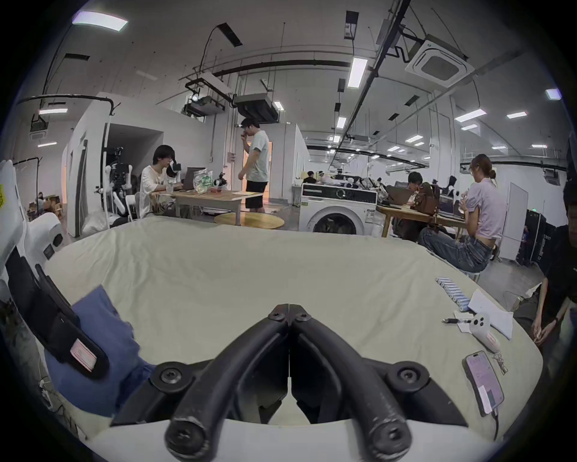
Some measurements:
From the camera's viewpoint, the farther of point (153, 244) and point (314, 312) is point (153, 244).
From the camera's viewpoint, the farther of point (424, 312) and point (147, 162) is point (147, 162).
From the camera's viewpoint, the farther of point (431, 275) and point (367, 156) is point (367, 156).
The camera sees point (364, 227) at a depth of one thousand two hundred fifty-three millimetres.
As the crow flies, point (314, 312) to point (153, 244) is seven hundred fourteen millimetres.
